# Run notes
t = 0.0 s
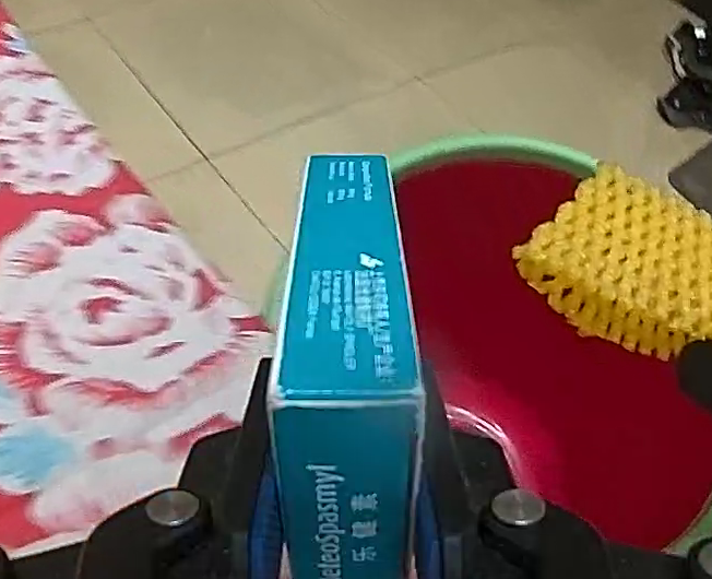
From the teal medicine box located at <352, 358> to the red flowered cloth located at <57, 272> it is seven inches.
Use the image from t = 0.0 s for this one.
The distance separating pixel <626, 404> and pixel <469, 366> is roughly five inches.
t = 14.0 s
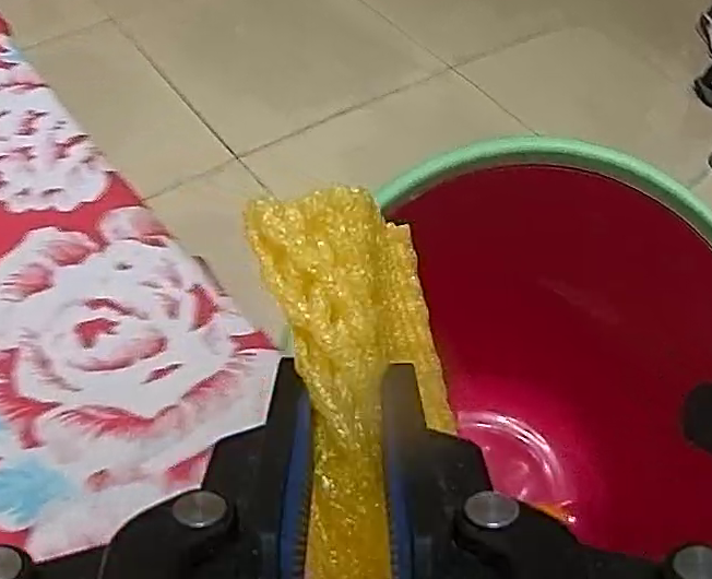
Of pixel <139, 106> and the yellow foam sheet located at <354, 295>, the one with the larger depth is pixel <139, 106>.
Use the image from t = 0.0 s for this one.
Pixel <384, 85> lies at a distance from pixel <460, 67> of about eight inches.
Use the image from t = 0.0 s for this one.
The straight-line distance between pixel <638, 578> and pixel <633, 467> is fourteen inches.
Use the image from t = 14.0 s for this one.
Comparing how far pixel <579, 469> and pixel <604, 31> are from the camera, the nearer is pixel <579, 469>.
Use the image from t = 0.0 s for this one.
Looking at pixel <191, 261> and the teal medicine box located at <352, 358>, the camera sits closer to the teal medicine box located at <352, 358>.
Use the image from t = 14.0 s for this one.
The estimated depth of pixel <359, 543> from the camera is five inches.
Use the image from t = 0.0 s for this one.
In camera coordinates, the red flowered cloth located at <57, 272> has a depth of nine inches.
